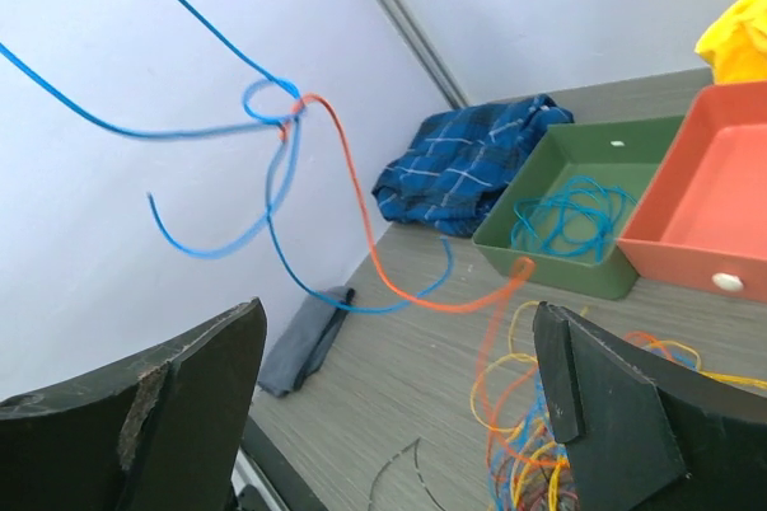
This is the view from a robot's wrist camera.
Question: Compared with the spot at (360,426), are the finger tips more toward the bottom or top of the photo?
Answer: The finger tips are nearer the top of the photo than the spot at (360,426).

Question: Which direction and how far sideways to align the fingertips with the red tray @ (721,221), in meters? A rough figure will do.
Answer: My estimate is 0.30 meters right.

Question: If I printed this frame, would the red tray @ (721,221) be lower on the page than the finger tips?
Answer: No.

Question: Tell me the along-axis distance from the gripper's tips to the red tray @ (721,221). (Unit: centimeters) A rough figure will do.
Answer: Around 24 centimeters to go.

